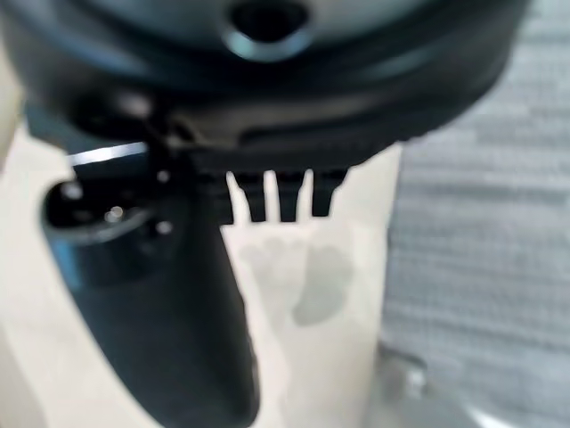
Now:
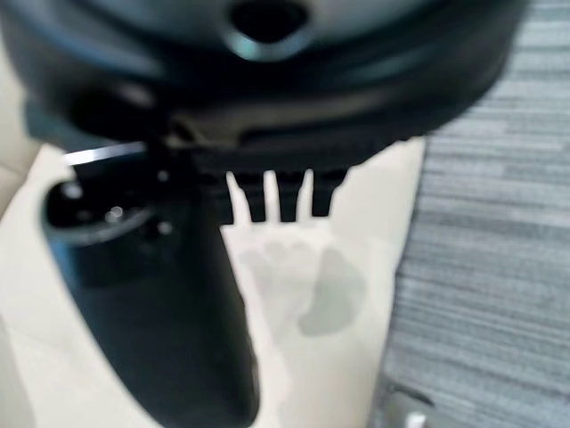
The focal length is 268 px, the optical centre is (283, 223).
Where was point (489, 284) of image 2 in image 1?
[468, 247]
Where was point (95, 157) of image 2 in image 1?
moved
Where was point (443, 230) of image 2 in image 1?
[423, 200]
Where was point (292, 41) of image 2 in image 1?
moved
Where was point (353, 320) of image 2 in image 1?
[351, 285]
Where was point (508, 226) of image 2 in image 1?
[482, 191]
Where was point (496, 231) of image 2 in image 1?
[472, 196]
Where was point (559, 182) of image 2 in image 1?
[528, 145]
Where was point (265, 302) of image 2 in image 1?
[264, 277]
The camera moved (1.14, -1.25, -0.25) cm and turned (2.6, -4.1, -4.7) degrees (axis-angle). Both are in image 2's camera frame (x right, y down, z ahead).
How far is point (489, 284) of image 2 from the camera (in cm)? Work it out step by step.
Same point in image 1: (468, 247)
Lens distortion: small
Without the rotation = (468, 247) rotated by (-2.6, 4.1, 4.7) degrees = (496, 278)
Shift in x = 496 - 489 = 7 px, too small to triangulate
Depth: about 51.2 cm
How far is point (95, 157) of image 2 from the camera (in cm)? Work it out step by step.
Same point in image 1: it moved, so can't triangulate
Depth: about 5.7 cm
